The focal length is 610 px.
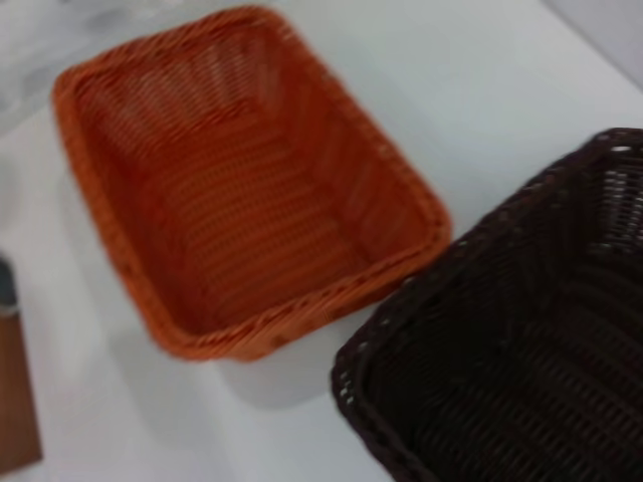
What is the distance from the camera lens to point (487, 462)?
1.232ft

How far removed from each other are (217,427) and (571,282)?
0.270 metres

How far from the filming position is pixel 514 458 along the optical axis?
0.376 m

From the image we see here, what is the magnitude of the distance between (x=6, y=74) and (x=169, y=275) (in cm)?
32.0

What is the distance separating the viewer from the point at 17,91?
60.0 cm

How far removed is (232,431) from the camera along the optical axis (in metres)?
0.405

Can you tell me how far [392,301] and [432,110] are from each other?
0.266 meters

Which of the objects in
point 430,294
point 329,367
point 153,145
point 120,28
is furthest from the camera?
point 120,28

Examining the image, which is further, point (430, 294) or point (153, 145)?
point (153, 145)

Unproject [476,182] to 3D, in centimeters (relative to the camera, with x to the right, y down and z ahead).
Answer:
(12.4, -5.1, 51.1)

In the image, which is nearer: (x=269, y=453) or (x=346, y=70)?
(x=269, y=453)

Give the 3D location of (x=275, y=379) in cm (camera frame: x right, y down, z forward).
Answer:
(-3.7, 9.5, 42.4)

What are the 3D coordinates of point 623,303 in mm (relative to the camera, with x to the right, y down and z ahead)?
(207, 43, 432)

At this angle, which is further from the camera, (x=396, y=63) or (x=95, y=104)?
(x=396, y=63)

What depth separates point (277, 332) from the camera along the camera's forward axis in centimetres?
34.9

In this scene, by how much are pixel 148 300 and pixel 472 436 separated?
21.8 centimetres

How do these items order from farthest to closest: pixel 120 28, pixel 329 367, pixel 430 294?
1. pixel 120 28
2. pixel 329 367
3. pixel 430 294

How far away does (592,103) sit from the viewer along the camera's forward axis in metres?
0.554

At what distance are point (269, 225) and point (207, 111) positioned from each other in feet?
0.444

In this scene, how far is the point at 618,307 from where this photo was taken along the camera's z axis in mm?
431

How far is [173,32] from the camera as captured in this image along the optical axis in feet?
1.646

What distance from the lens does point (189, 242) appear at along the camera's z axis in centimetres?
48.6

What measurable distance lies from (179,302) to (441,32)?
39.4 cm
